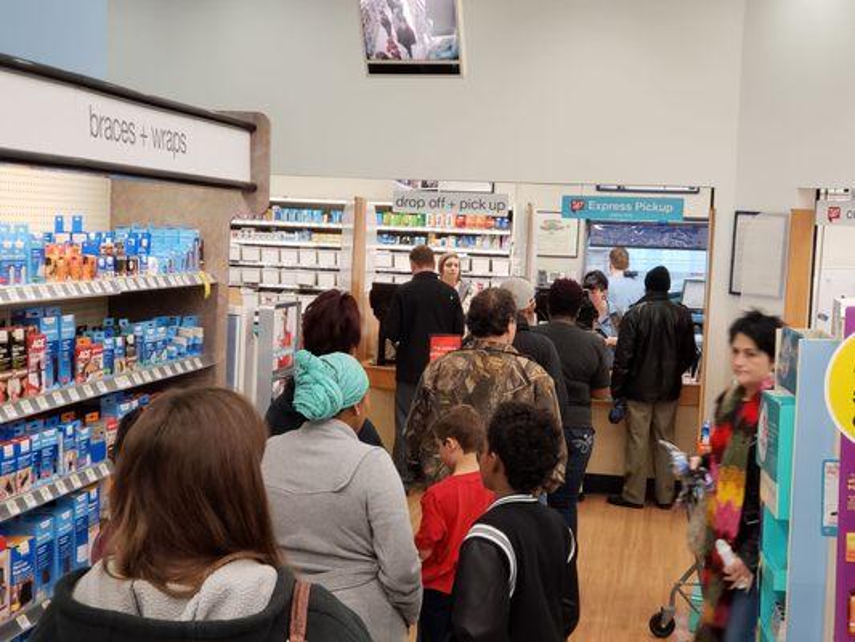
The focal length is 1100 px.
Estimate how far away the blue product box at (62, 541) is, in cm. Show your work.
Endpoints: (59, 504), (61, 576)
Actual span ~ 27.3 cm
Apparent span = sqrt((61 - 59)**2 + (576 - 504)**2) = 72 px
Depth = focal length * actual span / apparent span = 1100 * 27.3 / 72 = 417.1 cm
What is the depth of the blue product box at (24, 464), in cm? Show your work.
Endpoints: (25, 436), (25, 490)
Actual span ~ 18.7 cm
Apparent span = 490 - 436 = 54 px
Depth = focal length * actual span / apparent span = 1100 * 18.7 / 54 = 380.9 cm
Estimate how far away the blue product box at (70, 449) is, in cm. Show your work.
Endpoints: (70, 421), (65, 471)
Actual span ~ 19.1 cm
Apparent span = sqrt((70 - 65)**2 + (471 - 421)**2) = 50 px
Depth = focal length * actual span / apparent span = 1100 * 19.1 / 50 = 420.2 cm
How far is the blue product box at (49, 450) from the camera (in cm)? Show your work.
Endpoints: (48, 429), (47, 479)
Actual span ~ 18.5 cm
Apparent span = sqrt((48 - 47)**2 + (479 - 429)**2) = 50 px
Depth = focal length * actual span / apparent span = 1100 * 18.5 / 50 = 407.0 cm
